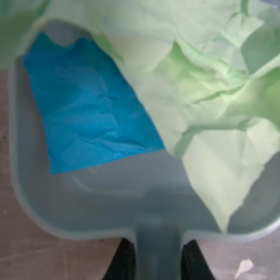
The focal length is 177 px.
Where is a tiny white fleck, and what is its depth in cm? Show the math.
Location: (243, 267)
Edge pixels: (234, 272), (251, 261)
Span in the image = √((251 - 234)² + (272 - 261)²) = 20 px
True span ≈ 1.2 cm
Distance = focal length × true span / span in the image = 177 × 1.2 / 20 = 10.6 cm
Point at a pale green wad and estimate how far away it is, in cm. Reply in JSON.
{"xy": [198, 82], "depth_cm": 6.0}
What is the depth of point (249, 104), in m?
0.061
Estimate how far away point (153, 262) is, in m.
0.071
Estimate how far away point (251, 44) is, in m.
0.063
